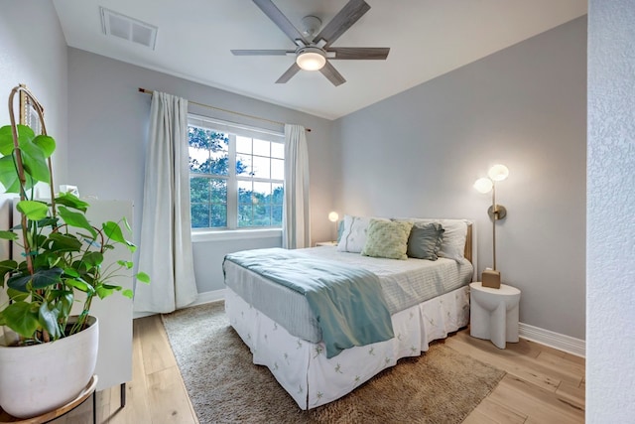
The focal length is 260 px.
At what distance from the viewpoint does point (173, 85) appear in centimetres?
295

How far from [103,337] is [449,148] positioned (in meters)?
3.37

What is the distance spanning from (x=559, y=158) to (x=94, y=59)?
14.4ft

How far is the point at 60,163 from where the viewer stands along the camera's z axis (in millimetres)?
2141

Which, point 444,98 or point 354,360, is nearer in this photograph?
point 354,360

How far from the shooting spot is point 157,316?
2.73m

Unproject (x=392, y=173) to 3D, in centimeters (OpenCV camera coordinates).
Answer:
(103, -53, 350)

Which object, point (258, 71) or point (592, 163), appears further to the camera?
point (258, 71)

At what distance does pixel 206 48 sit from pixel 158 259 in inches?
86.5

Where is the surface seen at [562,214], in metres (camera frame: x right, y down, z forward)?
(2.04, 0.02, 2.13)

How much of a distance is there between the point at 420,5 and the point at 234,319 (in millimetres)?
2978

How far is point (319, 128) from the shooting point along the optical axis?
14.0 ft

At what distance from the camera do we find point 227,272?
2424 mm

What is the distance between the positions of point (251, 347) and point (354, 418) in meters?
0.94

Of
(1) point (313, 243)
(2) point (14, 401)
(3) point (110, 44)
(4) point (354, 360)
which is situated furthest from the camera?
(1) point (313, 243)

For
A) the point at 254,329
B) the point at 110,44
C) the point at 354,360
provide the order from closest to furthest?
the point at 354,360, the point at 254,329, the point at 110,44

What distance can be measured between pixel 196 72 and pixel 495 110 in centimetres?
321

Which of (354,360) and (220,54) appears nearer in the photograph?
(354,360)

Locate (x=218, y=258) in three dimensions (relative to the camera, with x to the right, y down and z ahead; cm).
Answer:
(-127, 60, 329)

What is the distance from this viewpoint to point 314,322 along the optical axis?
4.66 feet

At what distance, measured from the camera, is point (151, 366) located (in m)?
1.86

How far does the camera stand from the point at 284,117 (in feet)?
12.5

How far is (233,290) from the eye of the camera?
2326 mm
